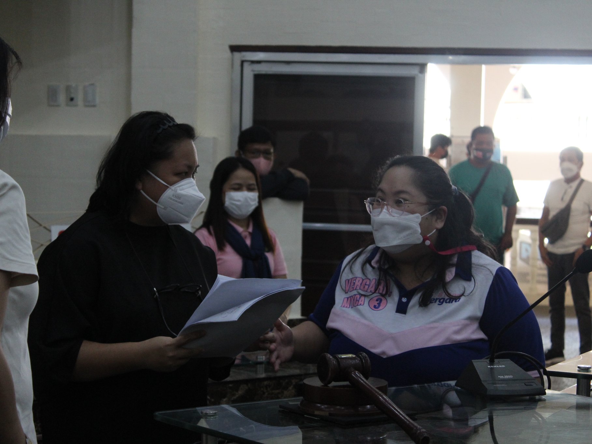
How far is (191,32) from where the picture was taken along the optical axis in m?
5.61

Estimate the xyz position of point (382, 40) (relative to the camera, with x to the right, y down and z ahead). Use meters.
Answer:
(0.70, -1.47, 5.69)

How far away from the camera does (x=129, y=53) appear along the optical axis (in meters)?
5.74

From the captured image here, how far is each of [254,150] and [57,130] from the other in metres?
1.95

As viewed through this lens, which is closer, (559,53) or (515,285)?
(515,285)

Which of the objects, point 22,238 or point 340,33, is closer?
point 22,238

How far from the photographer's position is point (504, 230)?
19.3 ft

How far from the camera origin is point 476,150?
18.7 ft

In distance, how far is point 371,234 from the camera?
7.89 feet

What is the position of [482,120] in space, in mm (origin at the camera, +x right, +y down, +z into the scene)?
(3854, -2086, 14495)

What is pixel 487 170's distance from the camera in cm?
566

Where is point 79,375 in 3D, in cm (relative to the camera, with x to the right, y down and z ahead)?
(-55, 39, 179)

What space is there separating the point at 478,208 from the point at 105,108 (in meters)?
3.12

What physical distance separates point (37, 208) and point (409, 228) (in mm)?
4249

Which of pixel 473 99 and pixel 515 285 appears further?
pixel 473 99

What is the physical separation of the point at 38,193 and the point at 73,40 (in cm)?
129

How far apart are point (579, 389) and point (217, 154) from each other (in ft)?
13.3

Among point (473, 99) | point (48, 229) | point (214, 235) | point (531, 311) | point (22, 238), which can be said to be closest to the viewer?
point (22, 238)

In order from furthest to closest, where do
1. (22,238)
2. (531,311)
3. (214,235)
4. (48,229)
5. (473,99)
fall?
(473,99) → (48,229) → (214,235) → (531,311) → (22,238)

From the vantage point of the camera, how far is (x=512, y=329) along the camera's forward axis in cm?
196

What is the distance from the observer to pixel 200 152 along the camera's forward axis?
221 inches

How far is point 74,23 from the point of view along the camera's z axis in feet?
19.0

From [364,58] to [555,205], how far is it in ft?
7.01
